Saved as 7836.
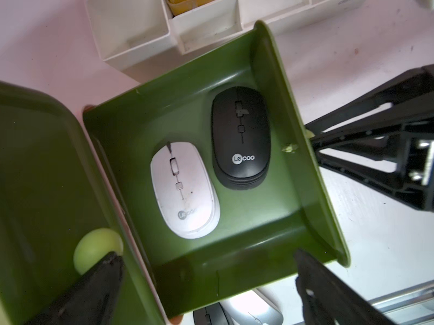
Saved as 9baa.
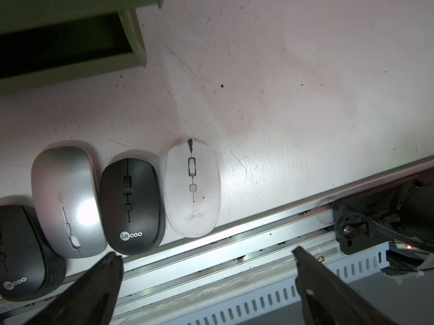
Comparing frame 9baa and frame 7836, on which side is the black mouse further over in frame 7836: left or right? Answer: Right
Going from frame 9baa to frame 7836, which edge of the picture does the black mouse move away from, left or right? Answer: Left
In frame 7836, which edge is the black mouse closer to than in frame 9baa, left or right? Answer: Right
